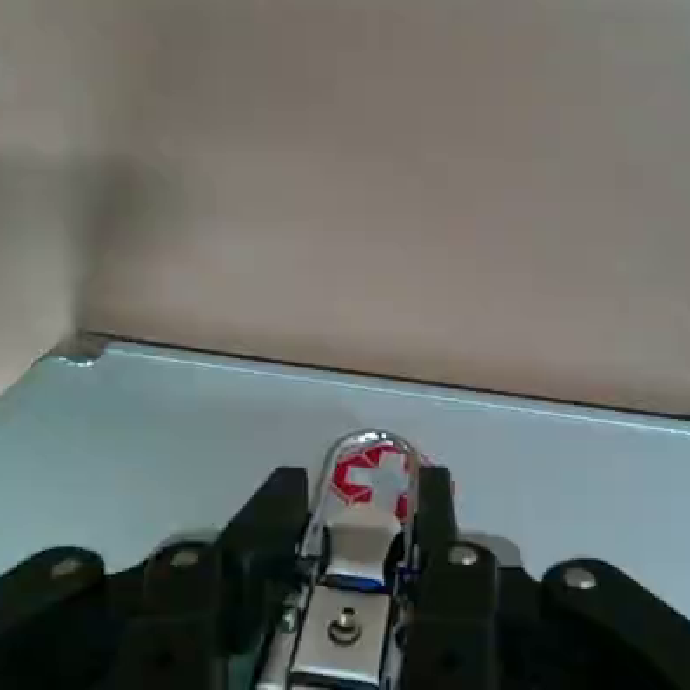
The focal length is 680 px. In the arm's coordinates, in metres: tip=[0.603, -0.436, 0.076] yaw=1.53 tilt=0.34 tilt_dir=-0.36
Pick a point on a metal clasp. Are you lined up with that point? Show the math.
Metal clasp: pixel (345, 607)
Going straight down, the gripper lands at: (360, 501)
Offset right in the image ~ 0.001 m
Offset up in the image ~ -0.005 m
Image right, in the arm's axes = (cos(yaw), sin(yaw)) = (cos(1.53), sin(1.53)) = (0.041, 0.999)
Image up, in the arm's axes = (-sin(yaw), cos(yaw)) = (-0.999, 0.041)
Move = offset right * image right + offset up * image up = 0.001 * (0.041, 0.999) + (-0.005) * (-0.999, 0.041) = (0.005, 0.001) m
Goal = tip + move = (0.603, -0.436) + (0.005, 0.001) = (0.608, -0.435) m
Length of the move = sqrt(0.005**2 + 0.001**2) = 0.005 m
Lined up (within 0.02 m)? 0.005 < 0.02, so yes
